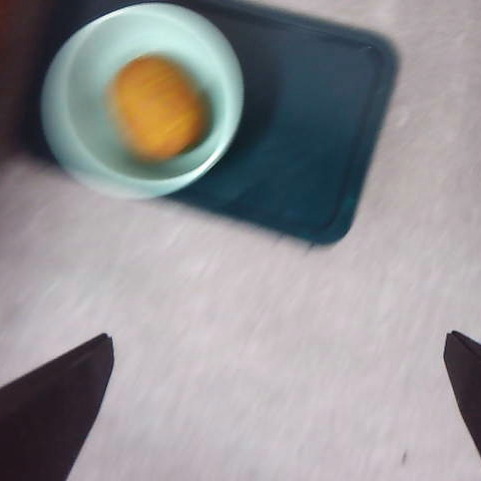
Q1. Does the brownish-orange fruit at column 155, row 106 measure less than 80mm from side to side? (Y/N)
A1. Y.

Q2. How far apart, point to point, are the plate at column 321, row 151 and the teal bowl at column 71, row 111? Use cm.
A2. Looks like 17.5cm.

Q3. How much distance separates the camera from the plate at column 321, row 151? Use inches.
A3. Approximately 13.3in.

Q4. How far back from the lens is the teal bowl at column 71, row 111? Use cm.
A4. That's 30.4cm.

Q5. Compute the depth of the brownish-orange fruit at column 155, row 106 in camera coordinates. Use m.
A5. Approximately 0.305m.

